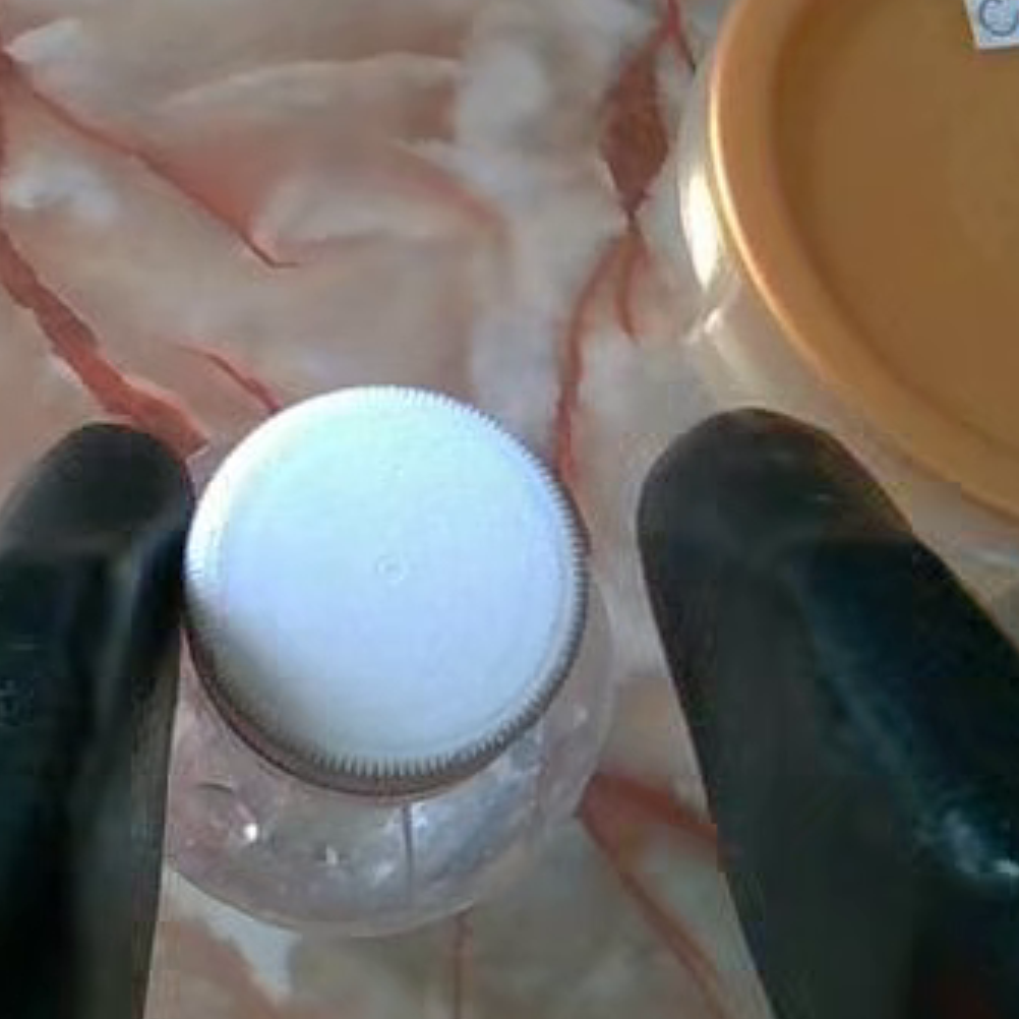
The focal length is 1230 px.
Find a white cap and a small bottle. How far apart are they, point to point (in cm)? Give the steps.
White cap: pixel (382, 556), depth ≈ 9.2 cm
Small bottle: pixel (398, 694), depth ≈ 8.9 cm
Gap in the image plane ≈ 1.0 cm
Depth gap = 9.2 - 8.9 = 0.3 cm
Total distance = sqrt(gap in the image plane^2 + depth gap^2) = sqrt(1.0^2 + 0.3^2) = 1.0 cm
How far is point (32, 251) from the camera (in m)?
0.251
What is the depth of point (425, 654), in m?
0.090
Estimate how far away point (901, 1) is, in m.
0.217
